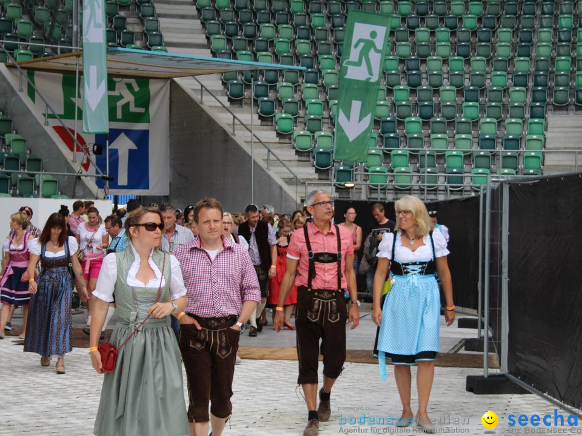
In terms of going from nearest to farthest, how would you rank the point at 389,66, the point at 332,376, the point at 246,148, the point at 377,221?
the point at 332,376 < the point at 377,221 < the point at 246,148 < the point at 389,66

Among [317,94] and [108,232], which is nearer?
[108,232]

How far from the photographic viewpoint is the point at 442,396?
28.8 feet

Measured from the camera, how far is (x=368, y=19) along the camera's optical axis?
14753 millimetres

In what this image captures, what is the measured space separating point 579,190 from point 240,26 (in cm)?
2275

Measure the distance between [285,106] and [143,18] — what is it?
584cm

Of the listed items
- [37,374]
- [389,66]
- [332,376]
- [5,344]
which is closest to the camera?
[332,376]

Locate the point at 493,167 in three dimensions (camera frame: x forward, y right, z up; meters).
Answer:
(22.54, 4.83, 1.21)

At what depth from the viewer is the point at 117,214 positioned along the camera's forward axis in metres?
14.3

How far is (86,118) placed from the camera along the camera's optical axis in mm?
16006

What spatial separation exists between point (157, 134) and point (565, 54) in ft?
40.4

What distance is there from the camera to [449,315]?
7827 millimetres

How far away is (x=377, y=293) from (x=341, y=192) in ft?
43.0

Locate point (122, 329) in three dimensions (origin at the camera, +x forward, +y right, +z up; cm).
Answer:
(572, -102, -68)

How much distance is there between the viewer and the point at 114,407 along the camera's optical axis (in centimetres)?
560

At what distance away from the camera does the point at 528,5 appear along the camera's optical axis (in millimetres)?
29081

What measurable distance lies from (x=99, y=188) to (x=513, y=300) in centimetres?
1362

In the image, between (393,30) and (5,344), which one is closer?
(5,344)

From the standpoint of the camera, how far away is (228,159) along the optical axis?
22.2 meters

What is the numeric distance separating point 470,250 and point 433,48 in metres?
15.5

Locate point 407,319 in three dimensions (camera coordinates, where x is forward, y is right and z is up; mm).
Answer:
(7383, 908, -794)

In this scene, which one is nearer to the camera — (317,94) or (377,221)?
(377,221)

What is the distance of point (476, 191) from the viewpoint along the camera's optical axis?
68.9 feet
